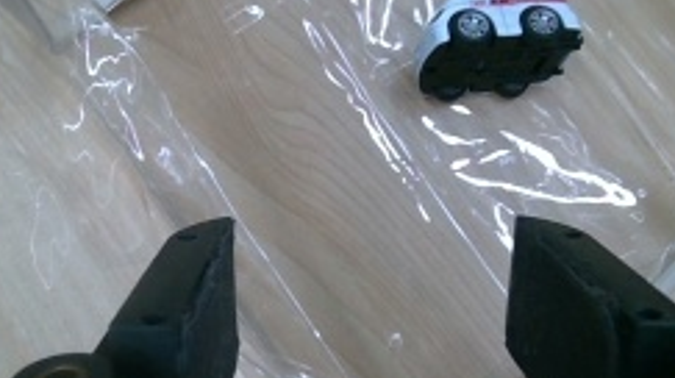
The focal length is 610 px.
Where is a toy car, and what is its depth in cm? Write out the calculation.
Position in the image: (504, 37)
Edge pixels: (426, 37), (581, 37)
Span in the image = 581 - 426 = 155 px
Actual span ≈ 6.1 cm
Depth = focal length * actual span / span in the image = 610 * 6.1 / 155 = 24.0 cm
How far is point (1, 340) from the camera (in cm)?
24.2
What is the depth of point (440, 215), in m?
0.260
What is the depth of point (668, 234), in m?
0.267
